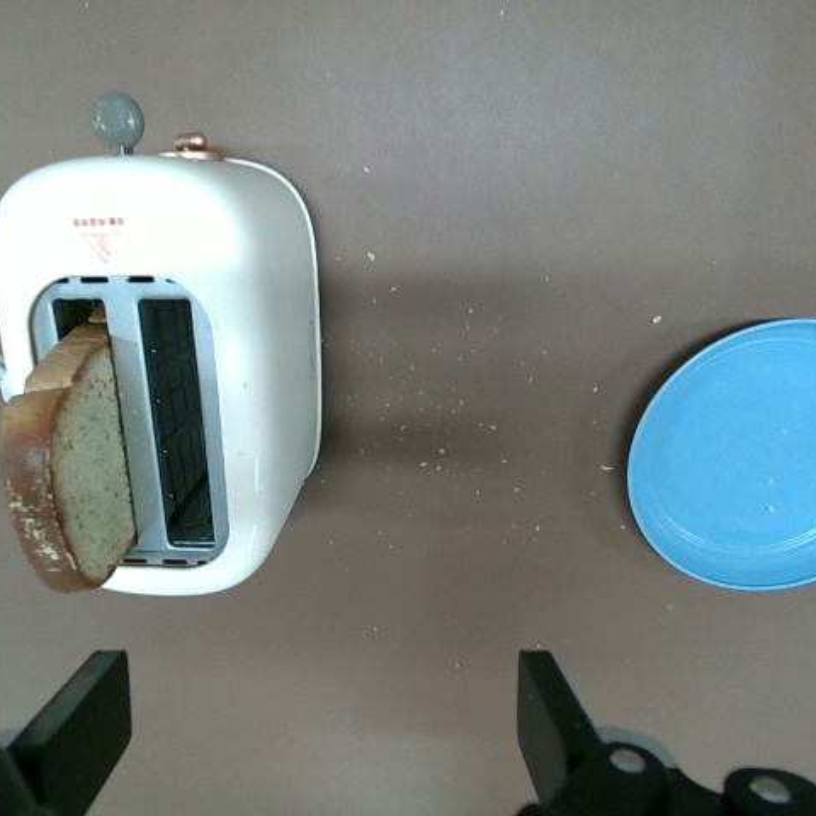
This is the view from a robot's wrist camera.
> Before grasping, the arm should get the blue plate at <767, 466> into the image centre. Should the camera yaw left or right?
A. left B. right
B
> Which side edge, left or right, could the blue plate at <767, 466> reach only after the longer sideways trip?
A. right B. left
B
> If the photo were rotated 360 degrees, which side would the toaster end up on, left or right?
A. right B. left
B
